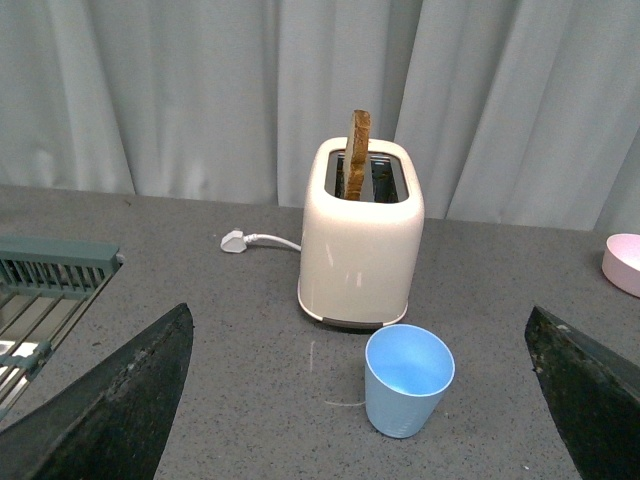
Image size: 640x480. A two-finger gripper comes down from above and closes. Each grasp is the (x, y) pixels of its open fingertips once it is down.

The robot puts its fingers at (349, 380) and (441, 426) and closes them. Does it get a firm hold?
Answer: Yes

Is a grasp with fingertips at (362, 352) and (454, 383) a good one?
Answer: Yes

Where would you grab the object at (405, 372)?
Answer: [[357, 361], [454, 393]]

